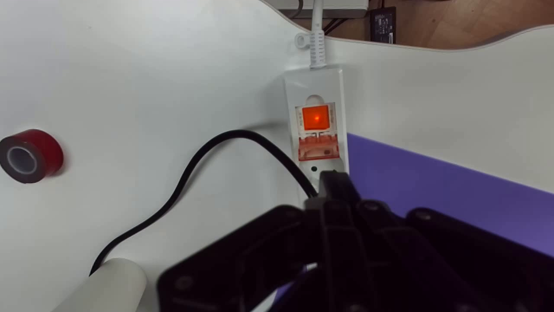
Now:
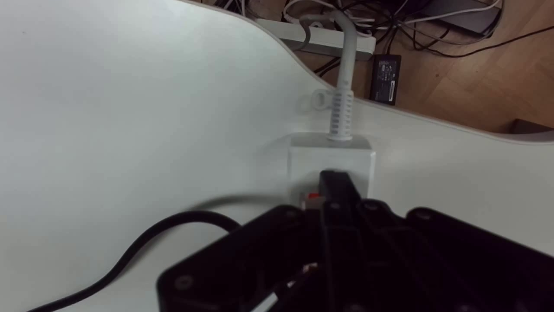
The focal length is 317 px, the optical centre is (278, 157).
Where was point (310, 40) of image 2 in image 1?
[303, 7]
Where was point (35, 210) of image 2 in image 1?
[112, 158]
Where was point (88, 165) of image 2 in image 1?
[144, 119]
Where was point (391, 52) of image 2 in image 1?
[385, 5]
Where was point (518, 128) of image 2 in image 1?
hidden
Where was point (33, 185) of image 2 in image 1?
[108, 139]
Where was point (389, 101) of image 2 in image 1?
hidden
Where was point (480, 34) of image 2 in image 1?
out of view
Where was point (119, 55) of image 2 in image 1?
[156, 32]
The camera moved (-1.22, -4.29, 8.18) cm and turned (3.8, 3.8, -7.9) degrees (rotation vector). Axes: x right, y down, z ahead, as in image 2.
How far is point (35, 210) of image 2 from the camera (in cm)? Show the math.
In image 1: (112, 158)
Lens distortion: small
Without the rotation = (112, 158) rotated by (-3.8, -3.8, 7.9) degrees = (84, 154)
Shift in y = 154 - 210 = -56 px
Pixels from centre = 154 - 157 = -3 px
Depth = (focal length · move down - pixels from centre · move ahead) / shift = (317 · (-4.29) - (-3) · 8.18) / (-56) = (-1359.93 - (-24.54)) / (-56) = -1335.39 / (-56) = 23.8 cm
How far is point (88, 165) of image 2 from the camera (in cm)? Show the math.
In image 1: (144, 119)
Lens distortion: small
Without the rotation = (144, 119) rotated by (-3.8, -3.8, 7.9) degrees = (125, 119)
Shift in y = 119 - 165 = -46 px
Pixels from centre = 119 - 157 = -38 px
Depth = (focal length · move down - pixels from centre · move ahead) / shift = (317 · (-4.29) - (-38) · 8.18) / (-46) = (-1359.93 - (-310.84)) / (-46) = -1049.09 / (-46) = 22.8 cm
